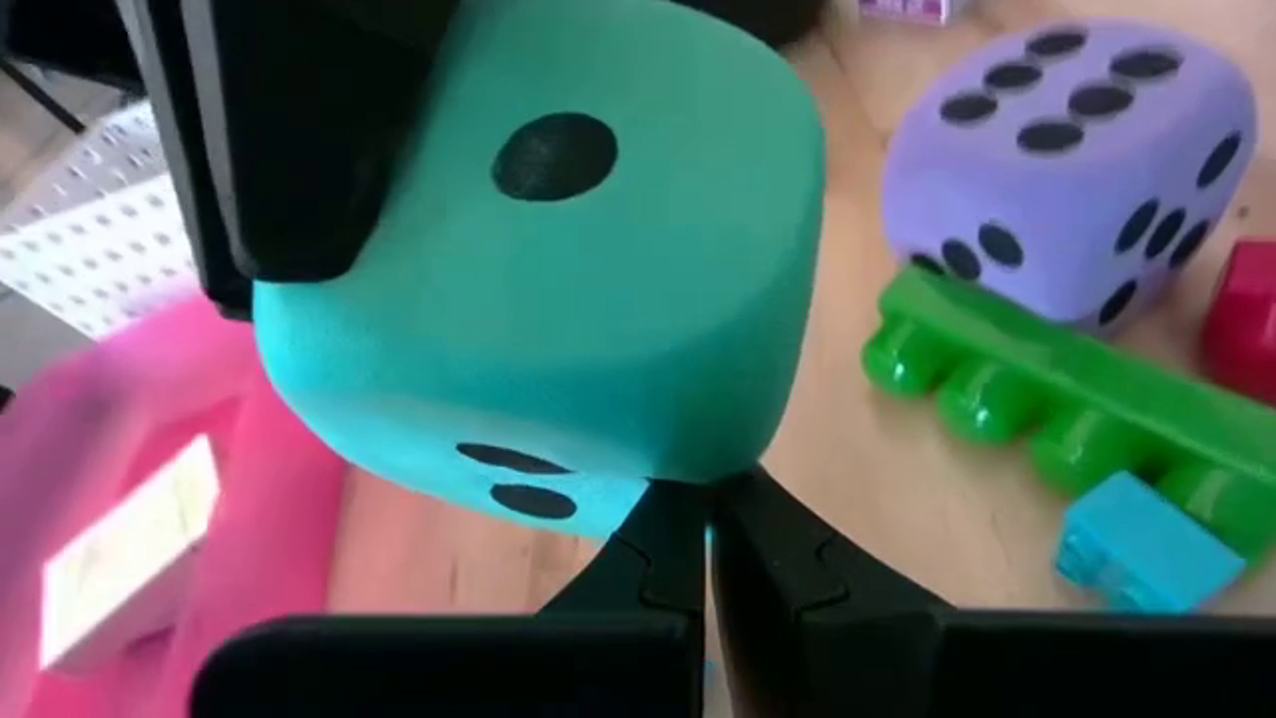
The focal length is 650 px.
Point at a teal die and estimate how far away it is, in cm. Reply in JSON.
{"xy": [539, 359], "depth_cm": 8.2}
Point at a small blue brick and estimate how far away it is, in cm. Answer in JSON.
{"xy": [1141, 555], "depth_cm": 15.5}
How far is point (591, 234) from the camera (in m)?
0.09
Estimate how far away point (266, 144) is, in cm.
7.8
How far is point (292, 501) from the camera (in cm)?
28.0
